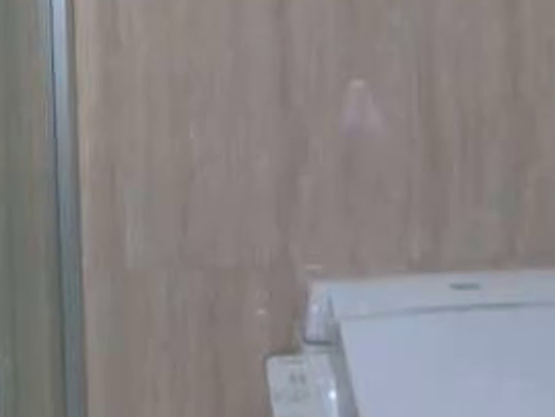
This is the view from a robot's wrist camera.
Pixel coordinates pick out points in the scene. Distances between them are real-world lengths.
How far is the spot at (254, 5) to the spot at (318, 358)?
49cm or so.

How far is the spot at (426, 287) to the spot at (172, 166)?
46cm or so.

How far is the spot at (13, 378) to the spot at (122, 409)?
24cm or so.

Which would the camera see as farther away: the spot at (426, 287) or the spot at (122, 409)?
The spot at (122, 409) is further.

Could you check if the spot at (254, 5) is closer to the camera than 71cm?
Nope

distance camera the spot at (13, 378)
Depth: 93cm.

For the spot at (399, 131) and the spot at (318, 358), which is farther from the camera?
I'd go with the spot at (399, 131).

